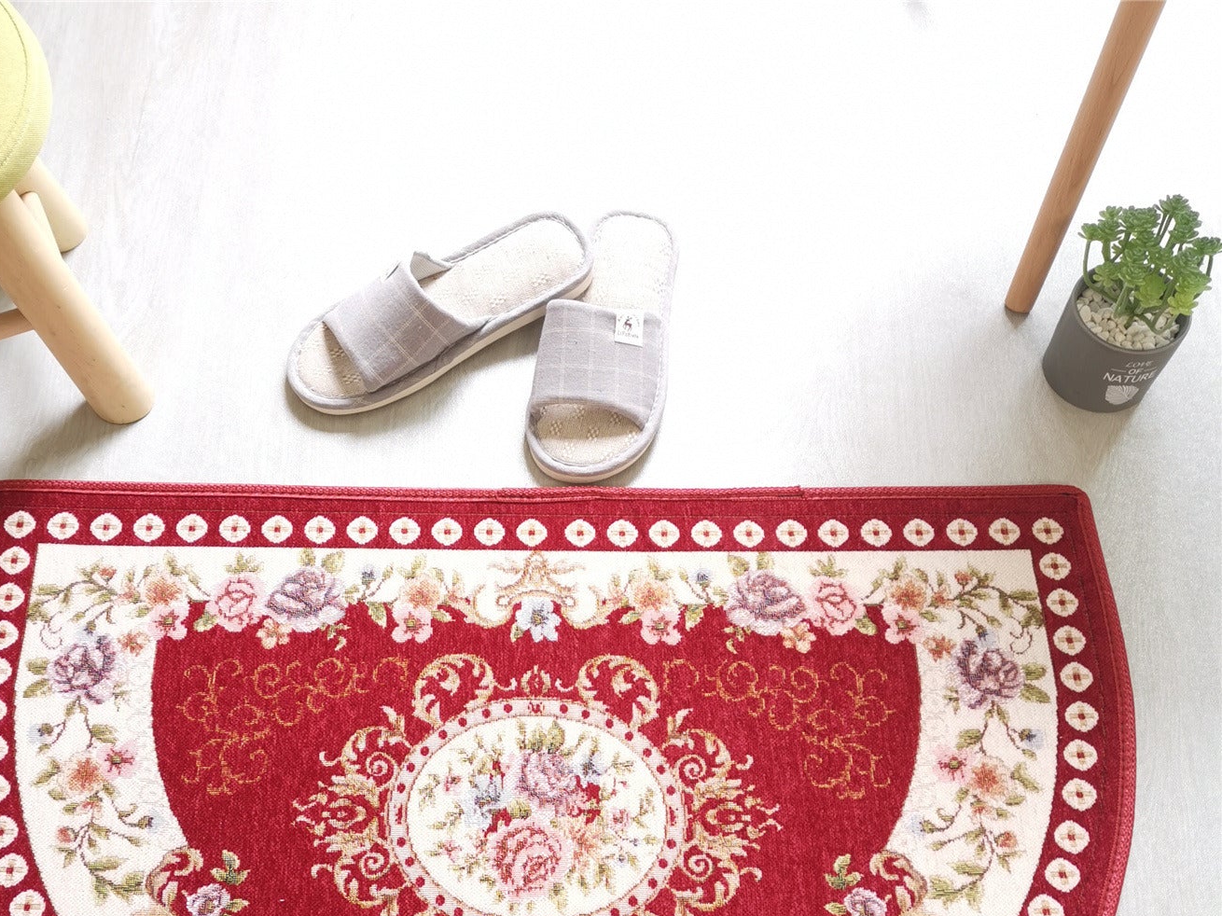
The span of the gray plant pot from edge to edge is 0.1 m.
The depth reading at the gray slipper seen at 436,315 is 1.4 m.
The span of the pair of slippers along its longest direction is 0.3 m.
